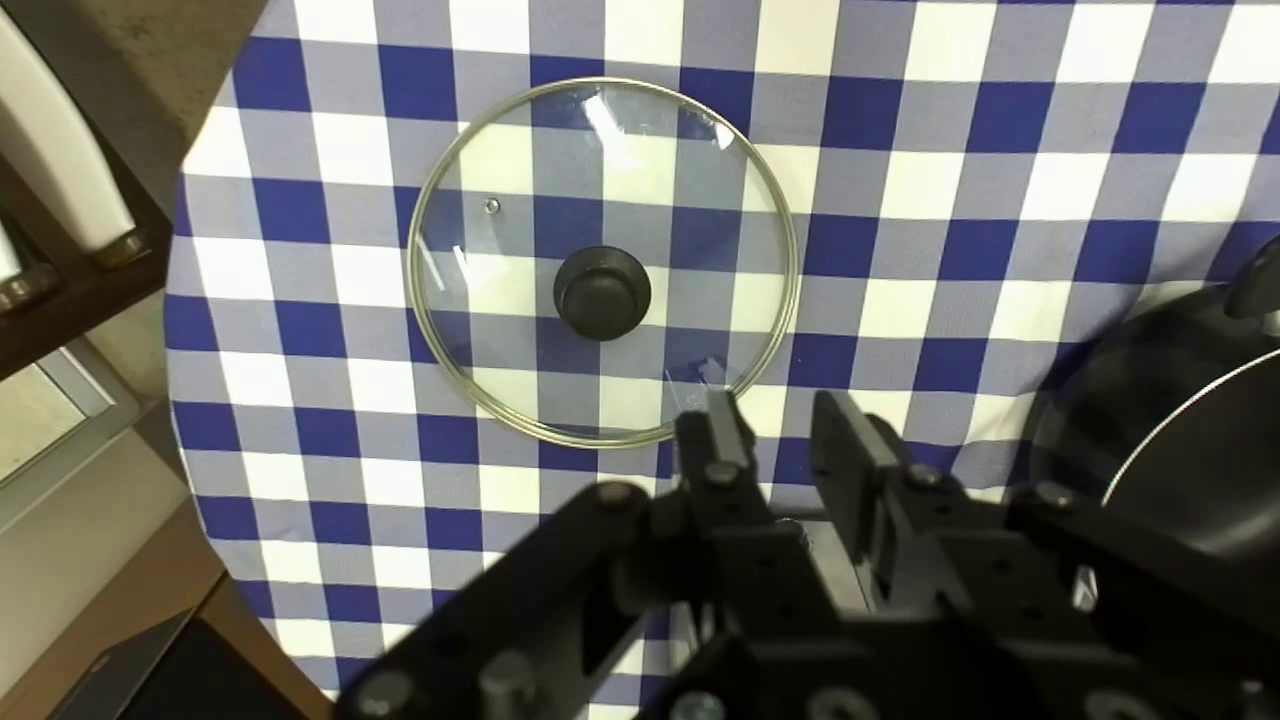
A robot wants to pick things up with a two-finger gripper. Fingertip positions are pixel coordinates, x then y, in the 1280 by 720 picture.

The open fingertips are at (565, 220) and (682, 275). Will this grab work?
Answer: No

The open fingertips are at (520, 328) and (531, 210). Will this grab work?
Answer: No

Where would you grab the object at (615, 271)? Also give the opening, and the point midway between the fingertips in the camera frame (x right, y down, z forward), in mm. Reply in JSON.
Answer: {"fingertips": [[542, 272], [664, 297]], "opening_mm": 80, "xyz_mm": [-23, -49, 471]}

